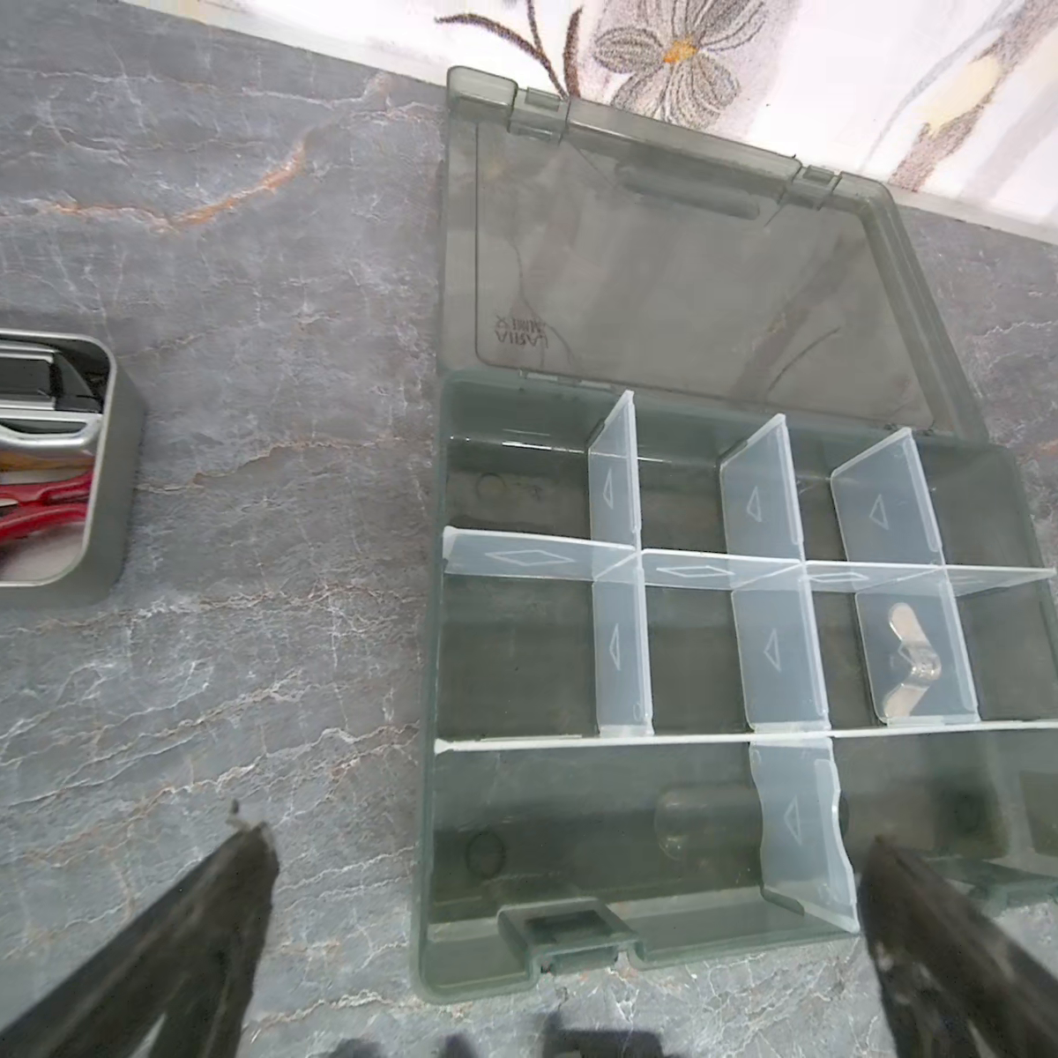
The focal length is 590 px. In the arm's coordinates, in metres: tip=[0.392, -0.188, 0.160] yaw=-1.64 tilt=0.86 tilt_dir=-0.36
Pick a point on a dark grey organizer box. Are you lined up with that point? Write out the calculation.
Dark grey organizer box: pixel (748, 659)
Spot straight below the gripper: (440, 794)
Offset right in the picture: about 0.133 m
Offset up in the picture: about 0.051 m
Picture right, in the arm's axes = (cos(yaw), sin(yaw)) = (cos(-1.64), sin(-1.64)) = (-0.069, -0.998)
Picture up, in the arm's axes = (-sin(yaw), cos(yaw)) = (0.998, -0.069)
Move = offset right * picture right + offset up * picture up = 0.133 * (-0.069, -0.998) + 0.051 * (0.998, -0.069) = (0.042, -0.136) m
Goal = tip + move = (0.392, -0.188) + (0.042, -0.136) = (0.434, -0.324) m
Length of the move = sqrt(0.042^2 + (-0.136)^2) = 0.142 m
Lined up (within 0.02 m)? 0.142 >= 0.02, so no
